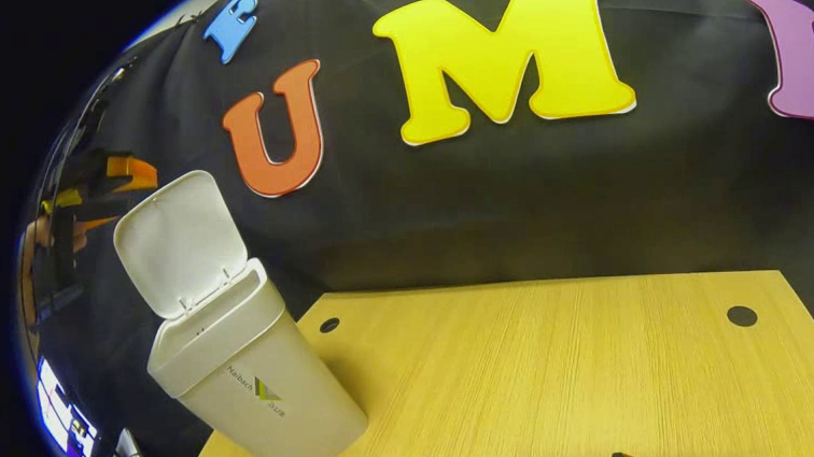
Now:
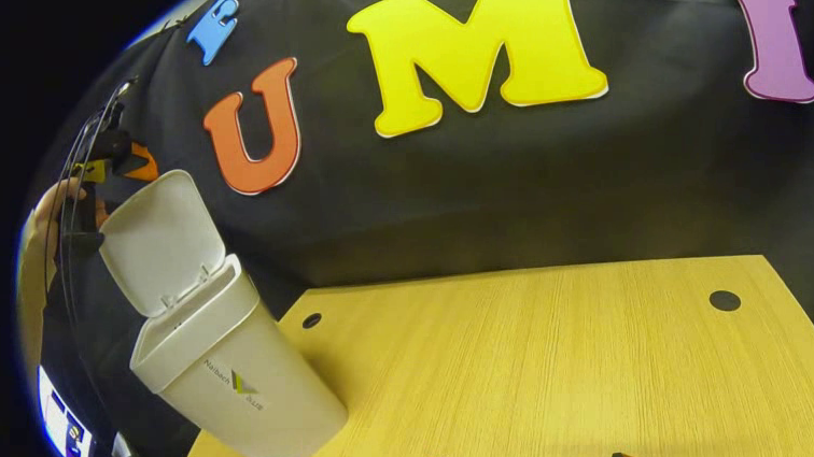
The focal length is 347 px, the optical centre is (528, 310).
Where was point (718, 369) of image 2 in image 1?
[735, 383]
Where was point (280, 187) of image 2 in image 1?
[301, 191]
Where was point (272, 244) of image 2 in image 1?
[291, 248]
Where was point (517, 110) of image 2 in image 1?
[545, 122]
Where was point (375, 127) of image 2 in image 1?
[401, 134]
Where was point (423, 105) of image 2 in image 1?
[451, 114]
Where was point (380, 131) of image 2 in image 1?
[406, 139]
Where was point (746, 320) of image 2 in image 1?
[762, 335]
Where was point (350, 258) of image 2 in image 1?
[370, 264]
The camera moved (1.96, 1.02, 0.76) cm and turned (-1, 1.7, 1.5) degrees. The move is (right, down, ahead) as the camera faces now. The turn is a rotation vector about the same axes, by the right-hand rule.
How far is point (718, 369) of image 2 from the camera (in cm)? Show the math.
Same point in image 1: (735, 383)
Lens distortion: too large to triangulate
Depth by eye ≈ 40.8 cm
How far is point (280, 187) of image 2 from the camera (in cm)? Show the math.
Same point in image 1: (301, 191)
Lens distortion: too large to triangulate
Depth by eye ≈ 54.5 cm
